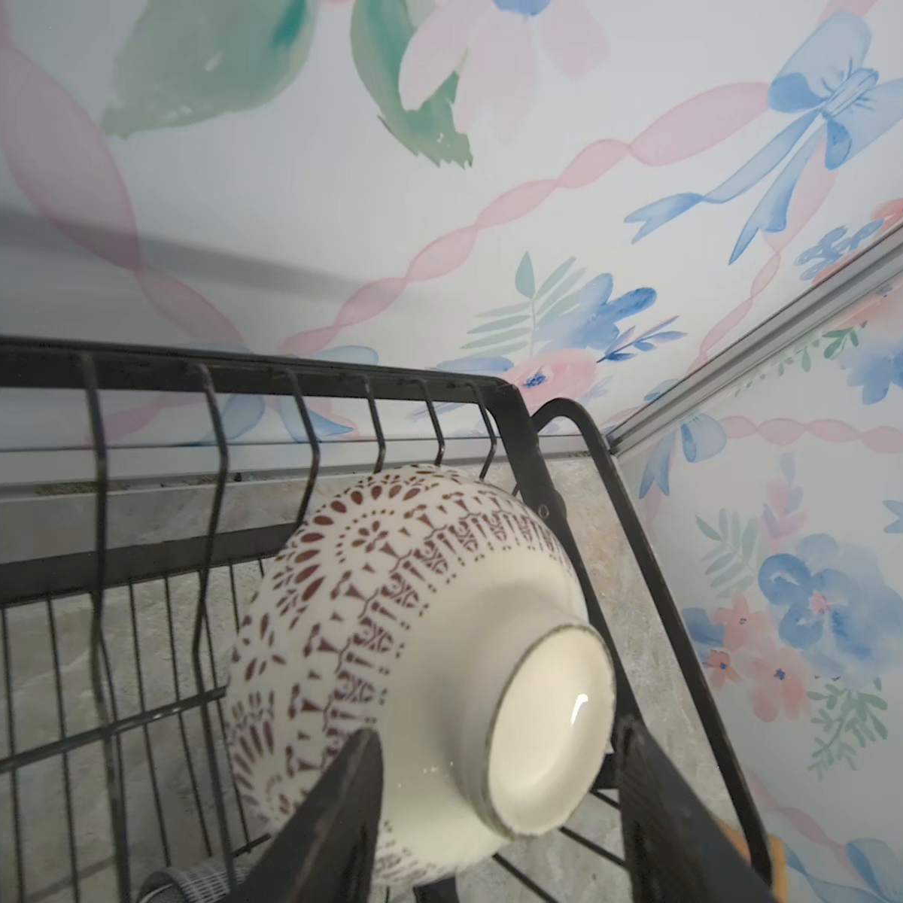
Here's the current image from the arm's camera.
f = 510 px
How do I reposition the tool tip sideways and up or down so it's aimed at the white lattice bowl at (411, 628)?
left by 2.1 cm, then up by 0.4 cm

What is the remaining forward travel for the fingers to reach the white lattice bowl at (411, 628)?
about 2.5 cm

